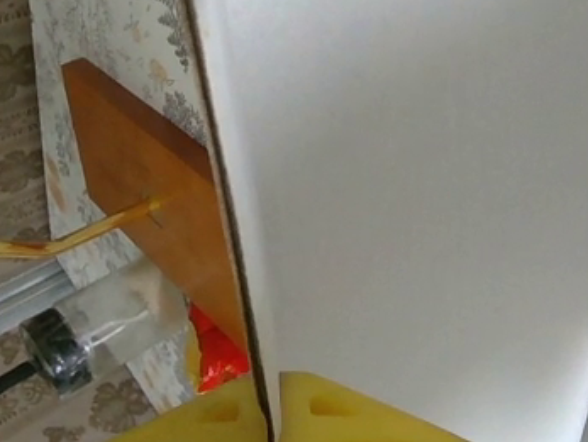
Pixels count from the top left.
Question: What distance is there between point x=66, y=319 and the paper box at x=431, y=60?
Answer: The distance is about 41.2 centimetres.

Question: Looking at this photo, what's the depth of point x=339, y=243?
Answer: Looks like 10.8 centimetres.

Question: Camera distance of the paper box at x=431, y=60?
Answer: Estimated at 10.8 centimetres.

Question: Report the depth value at point x=485, y=215.
Answer: I'd estimate 13.6 centimetres.

Question: For point x=31, y=124 and point x=424, y=234, whose distance to the camera is larger?
Answer: Point x=31, y=124, it's more distant.

